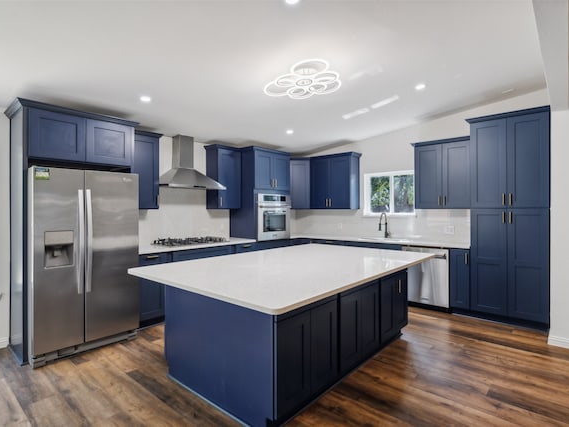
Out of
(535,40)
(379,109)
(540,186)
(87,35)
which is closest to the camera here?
(87,35)

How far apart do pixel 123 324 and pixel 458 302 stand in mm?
3907

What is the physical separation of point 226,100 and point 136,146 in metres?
1.31

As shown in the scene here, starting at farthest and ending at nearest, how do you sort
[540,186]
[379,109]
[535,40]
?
1. [379,109]
2. [540,186]
3. [535,40]

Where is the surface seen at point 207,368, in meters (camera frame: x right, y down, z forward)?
(-0.53, 1.06, 2.29)

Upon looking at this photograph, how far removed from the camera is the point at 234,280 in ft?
7.03

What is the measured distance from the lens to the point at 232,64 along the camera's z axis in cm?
281

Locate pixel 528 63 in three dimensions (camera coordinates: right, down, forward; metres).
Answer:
(2.38, -1.46, 3.32)

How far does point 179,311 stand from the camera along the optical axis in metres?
2.48

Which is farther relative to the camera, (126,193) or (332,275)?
(126,193)

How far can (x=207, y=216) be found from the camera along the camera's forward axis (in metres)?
5.20

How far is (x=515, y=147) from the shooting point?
3797mm

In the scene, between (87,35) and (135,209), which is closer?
(87,35)

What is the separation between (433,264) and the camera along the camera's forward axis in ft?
14.4

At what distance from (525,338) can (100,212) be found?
4.45 m

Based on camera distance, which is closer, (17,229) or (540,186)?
(17,229)

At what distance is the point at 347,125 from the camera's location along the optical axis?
4918 millimetres

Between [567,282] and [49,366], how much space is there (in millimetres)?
4857

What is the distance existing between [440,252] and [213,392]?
3.30 m

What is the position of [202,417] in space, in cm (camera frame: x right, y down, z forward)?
(-53, 131, 214)

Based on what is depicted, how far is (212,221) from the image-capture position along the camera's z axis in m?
5.28

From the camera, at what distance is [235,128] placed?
15.1ft

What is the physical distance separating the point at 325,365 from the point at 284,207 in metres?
3.61
